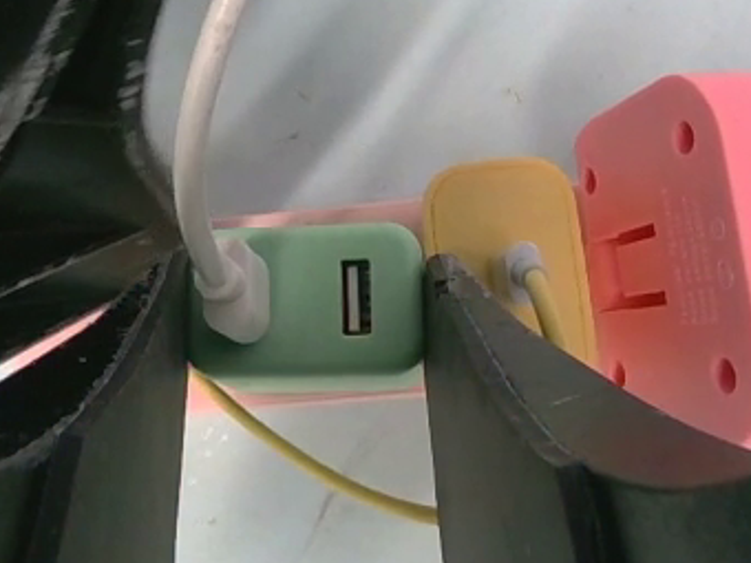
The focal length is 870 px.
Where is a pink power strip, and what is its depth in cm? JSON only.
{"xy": [712, 261], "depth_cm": 14.1}
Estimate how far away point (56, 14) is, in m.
0.092
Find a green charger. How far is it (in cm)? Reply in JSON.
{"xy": [343, 283], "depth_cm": 14.0}
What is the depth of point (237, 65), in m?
0.236
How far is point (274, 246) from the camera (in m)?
0.141
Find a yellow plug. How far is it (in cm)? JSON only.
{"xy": [491, 206], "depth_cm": 15.5}
